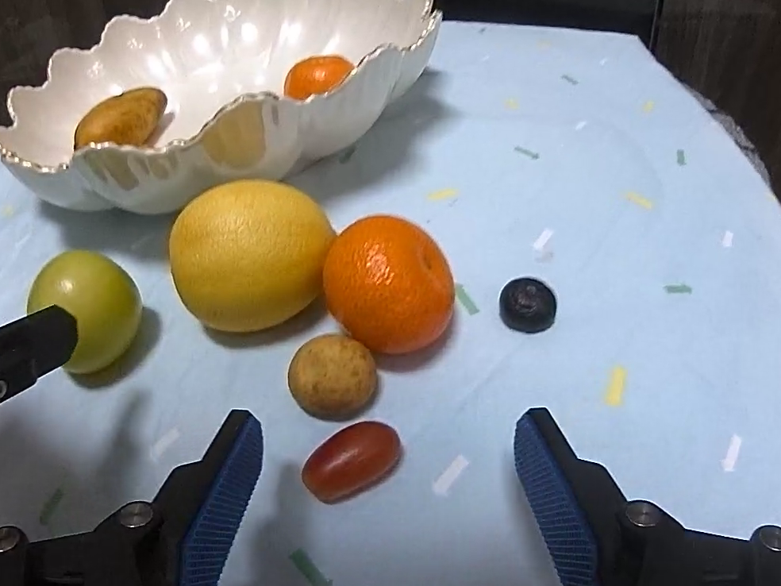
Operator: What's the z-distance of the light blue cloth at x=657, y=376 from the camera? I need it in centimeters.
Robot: 14.9
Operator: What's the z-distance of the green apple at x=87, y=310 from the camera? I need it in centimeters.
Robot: 14.8
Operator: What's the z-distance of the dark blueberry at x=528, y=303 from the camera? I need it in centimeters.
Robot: 16.6
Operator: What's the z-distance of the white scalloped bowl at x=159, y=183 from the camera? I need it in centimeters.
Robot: 18.2
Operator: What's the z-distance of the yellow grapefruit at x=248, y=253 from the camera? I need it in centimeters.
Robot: 15.1
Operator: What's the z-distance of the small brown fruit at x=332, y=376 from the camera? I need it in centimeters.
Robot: 14.2
